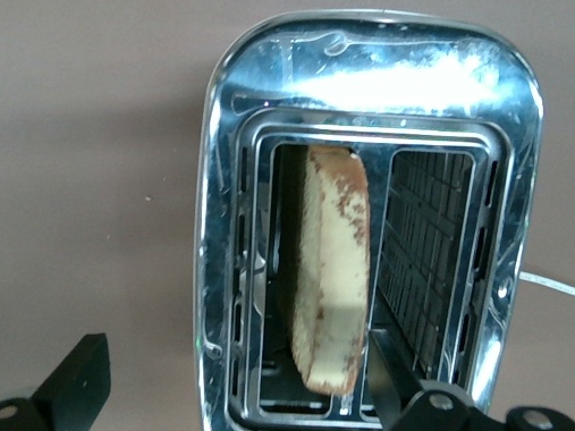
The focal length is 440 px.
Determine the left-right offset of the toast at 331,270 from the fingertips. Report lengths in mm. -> 34 millimetres right
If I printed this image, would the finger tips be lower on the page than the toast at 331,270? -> yes
